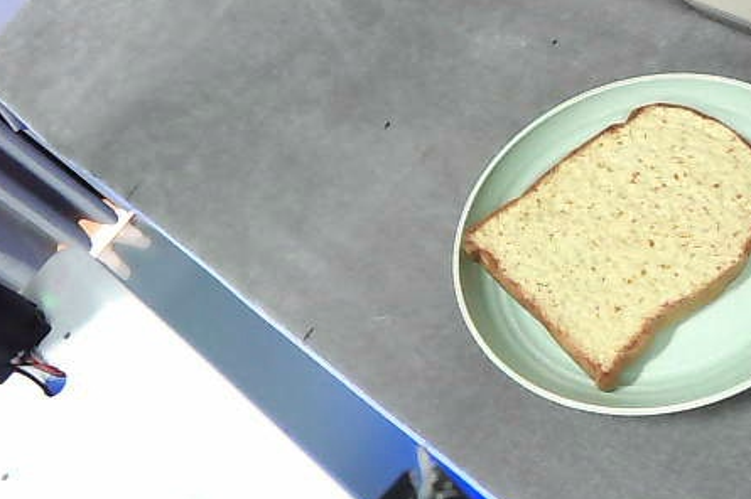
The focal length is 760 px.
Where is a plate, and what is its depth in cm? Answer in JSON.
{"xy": [724, 349], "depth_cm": 36.5}
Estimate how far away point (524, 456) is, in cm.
38.6
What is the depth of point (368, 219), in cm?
48.3
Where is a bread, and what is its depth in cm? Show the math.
Location: (635, 231)
Endpoints: (536, 314), (736, 134)
Apparent span = sqrt((736 - 536)^2 + (314 - 134)^2) = 269 px
Actual span ≈ 13.7 cm
Depth = focal length * actual span / apparent span = 760 * 13.7 / 269 = 38.7 cm
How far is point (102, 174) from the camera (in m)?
0.595
